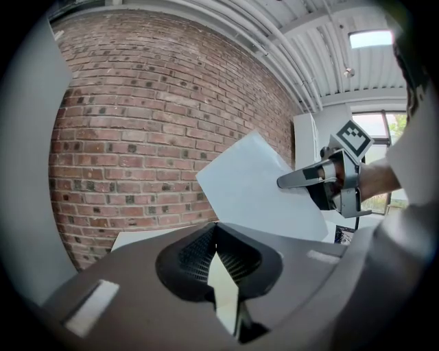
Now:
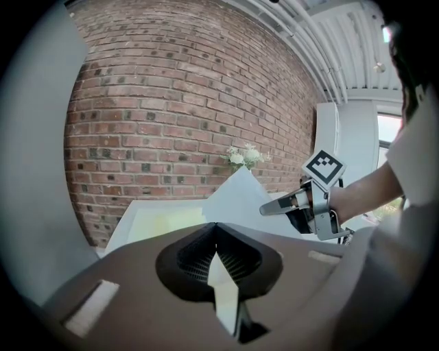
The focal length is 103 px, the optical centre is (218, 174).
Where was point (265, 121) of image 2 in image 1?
hidden
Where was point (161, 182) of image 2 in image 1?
[146, 213]
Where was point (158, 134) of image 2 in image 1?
[140, 165]
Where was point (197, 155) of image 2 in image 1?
[180, 183]
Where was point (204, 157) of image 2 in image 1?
[187, 184]
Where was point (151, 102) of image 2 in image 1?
[132, 134]
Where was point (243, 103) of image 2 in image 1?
[221, 128]
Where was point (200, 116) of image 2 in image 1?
[180, 146]
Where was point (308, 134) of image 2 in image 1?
[287, 146]
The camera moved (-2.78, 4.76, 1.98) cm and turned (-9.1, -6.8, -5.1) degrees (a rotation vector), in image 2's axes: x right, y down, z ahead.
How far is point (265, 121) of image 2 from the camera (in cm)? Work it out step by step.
Match in image 1: hidden, so can't triangulate
Estimated depth ~ 65.7 cm
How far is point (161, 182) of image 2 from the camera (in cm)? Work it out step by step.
Match in image 1: (146, 213)
Lens distortion: too large to triangulate
Estimated depth ~ 47.3 cm
